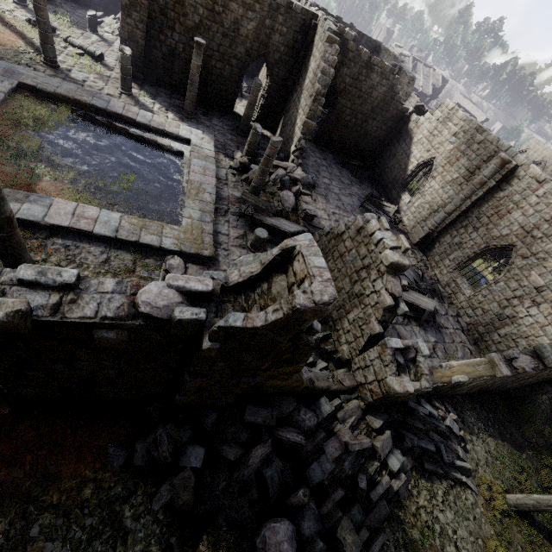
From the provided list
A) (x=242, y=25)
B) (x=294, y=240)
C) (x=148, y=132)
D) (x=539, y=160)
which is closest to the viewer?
(x=294, y=240)

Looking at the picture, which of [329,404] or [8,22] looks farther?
[8,22]

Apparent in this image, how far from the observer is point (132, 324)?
3662 millimetres

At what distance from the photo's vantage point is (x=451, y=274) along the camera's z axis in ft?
54.6

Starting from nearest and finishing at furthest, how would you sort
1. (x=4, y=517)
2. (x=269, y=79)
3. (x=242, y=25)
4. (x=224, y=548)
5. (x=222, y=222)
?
1. (x=4, y=517)
2. (x=224, y=548)
3. (x=222, y=222)
4. (x=242, y=25)
5. (x=269, y=79)

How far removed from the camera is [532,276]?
13039 millimetres

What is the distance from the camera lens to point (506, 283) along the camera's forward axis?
13977 mm

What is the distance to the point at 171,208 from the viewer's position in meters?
12.0

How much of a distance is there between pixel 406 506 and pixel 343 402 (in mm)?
3324

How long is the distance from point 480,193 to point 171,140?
17.4 m

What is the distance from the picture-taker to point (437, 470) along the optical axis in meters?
8.84

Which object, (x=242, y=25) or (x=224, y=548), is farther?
(x=242, y=25)

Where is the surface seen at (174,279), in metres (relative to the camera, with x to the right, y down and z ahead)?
(-1.46, 0.04, 3.98)

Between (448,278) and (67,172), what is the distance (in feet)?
65.8

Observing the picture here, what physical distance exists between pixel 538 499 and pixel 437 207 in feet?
49.8

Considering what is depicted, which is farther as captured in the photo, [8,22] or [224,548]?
[8,22]

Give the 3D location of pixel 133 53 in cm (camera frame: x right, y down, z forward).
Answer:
(-845, -1320, 1634)

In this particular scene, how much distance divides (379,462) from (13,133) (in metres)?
17.3

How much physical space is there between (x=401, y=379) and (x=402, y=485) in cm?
333

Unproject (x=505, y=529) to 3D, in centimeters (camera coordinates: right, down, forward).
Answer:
(725, 799, 871)

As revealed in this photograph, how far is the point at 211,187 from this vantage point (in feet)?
42.9

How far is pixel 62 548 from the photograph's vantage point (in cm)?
485

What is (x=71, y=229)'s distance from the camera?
883 cm
